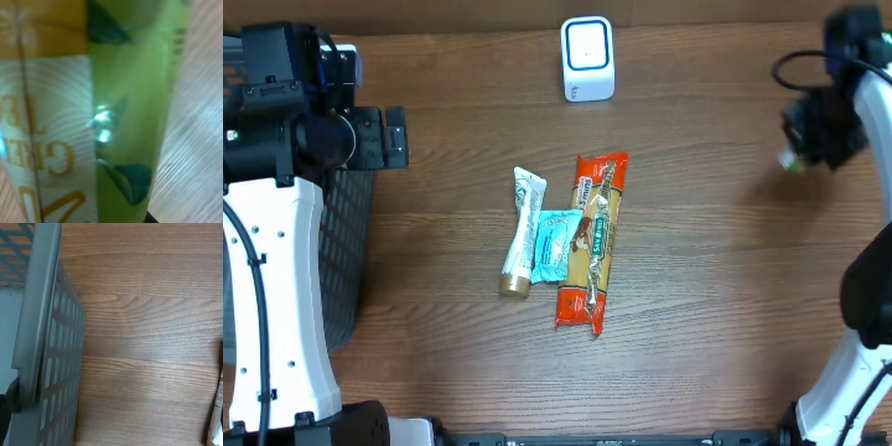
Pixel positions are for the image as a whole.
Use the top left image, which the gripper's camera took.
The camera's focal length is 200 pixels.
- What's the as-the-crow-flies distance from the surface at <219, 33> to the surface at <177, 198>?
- 19.5 centimeters
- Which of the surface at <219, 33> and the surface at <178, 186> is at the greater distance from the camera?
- The surface at <178, 186>
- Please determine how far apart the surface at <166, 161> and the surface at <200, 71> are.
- 10.7 centimeters
